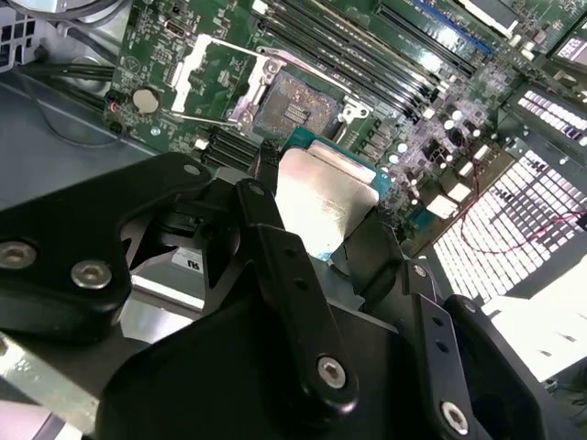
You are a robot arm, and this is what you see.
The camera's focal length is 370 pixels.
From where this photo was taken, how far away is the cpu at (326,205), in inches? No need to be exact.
About 6 in.

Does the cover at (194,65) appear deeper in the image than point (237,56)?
No.

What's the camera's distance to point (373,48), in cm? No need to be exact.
About 27 cm.

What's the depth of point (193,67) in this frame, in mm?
About 242 mm.

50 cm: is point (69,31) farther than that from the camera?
No.

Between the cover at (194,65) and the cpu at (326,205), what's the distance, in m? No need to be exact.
About 0.15 m.

